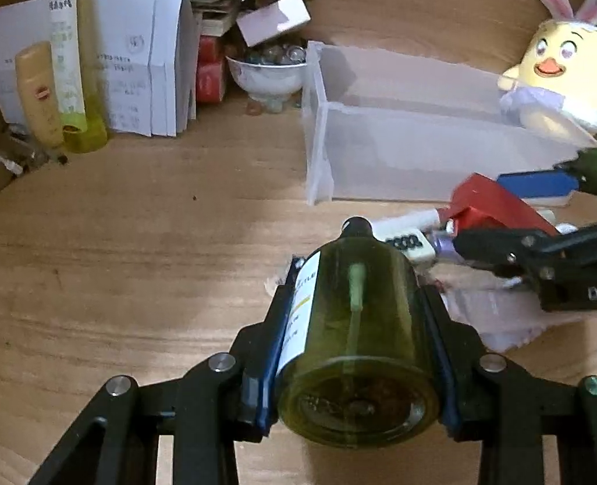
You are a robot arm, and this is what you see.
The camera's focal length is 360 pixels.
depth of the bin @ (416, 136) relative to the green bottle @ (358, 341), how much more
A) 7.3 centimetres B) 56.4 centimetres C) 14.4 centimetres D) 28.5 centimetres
C
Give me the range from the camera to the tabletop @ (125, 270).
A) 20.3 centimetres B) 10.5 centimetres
A
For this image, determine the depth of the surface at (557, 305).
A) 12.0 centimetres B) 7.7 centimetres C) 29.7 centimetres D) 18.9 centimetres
A
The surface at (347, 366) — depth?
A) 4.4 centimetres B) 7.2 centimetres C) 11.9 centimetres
B
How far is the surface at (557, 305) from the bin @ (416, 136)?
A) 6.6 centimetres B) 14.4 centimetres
B
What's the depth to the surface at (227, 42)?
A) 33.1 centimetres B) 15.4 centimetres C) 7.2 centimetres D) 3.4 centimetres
A
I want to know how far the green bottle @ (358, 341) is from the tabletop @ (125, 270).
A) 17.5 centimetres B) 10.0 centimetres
A
